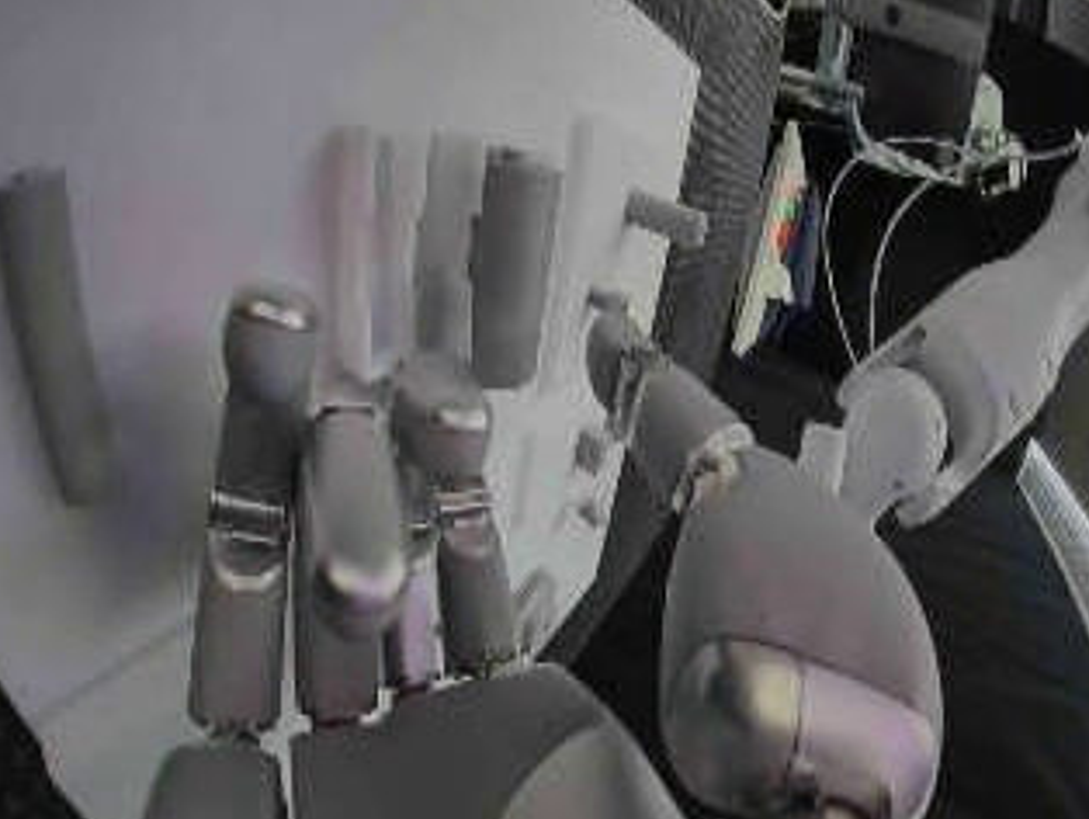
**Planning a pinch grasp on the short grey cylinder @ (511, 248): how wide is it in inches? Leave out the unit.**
1

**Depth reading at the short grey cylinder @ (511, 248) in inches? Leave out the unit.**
5

